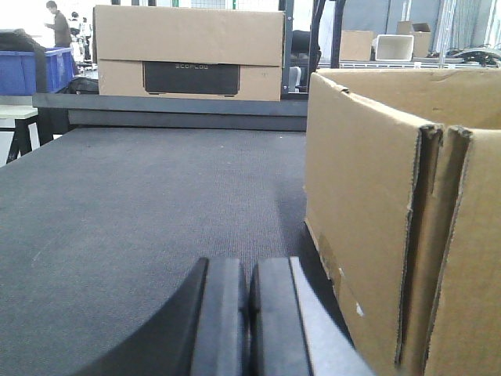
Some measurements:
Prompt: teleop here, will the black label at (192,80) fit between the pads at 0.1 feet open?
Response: no

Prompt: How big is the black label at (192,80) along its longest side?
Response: approx. 0.8 feet

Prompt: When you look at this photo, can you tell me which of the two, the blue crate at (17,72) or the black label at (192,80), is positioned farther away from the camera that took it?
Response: the blue crate

